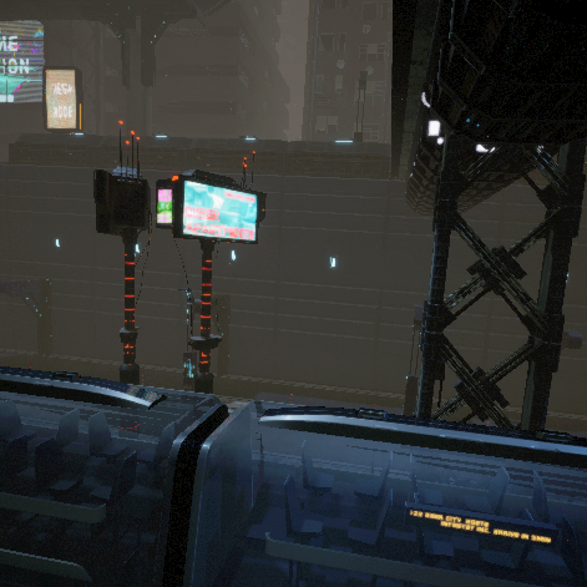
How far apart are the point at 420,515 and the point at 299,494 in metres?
2.83

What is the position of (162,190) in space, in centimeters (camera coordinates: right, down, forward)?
(-330, -263, 1066)

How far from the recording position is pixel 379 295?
22224mm

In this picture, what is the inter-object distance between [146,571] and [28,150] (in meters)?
27.7

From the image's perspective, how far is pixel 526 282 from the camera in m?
20.4

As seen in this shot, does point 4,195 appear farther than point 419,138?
Yes

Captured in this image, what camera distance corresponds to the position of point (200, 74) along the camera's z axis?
3613 cm

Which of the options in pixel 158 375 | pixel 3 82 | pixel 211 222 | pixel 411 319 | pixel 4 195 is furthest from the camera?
pixel 3 82

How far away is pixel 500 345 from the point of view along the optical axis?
818 inches

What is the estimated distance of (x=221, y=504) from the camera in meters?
6.70

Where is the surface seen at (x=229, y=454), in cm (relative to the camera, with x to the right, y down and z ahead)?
(-108, 279, 693)

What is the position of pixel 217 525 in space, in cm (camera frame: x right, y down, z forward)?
(-124, 385, 661)

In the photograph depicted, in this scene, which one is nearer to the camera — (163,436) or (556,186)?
(163,436)

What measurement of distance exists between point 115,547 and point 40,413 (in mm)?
13503

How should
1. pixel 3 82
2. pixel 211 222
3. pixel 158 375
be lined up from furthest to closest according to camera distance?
pixel 3 82, pixel 158 375, pixel 211 222

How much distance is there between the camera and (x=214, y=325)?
2324 centimetres

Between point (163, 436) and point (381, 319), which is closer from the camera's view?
point (163, 436)

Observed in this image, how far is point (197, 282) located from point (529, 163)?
1930 cm

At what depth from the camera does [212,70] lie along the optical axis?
1410 inches

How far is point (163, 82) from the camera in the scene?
1399 inches

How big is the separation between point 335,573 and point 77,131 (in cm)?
2940

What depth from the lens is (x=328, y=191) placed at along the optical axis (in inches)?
880

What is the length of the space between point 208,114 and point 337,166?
57.0 ft
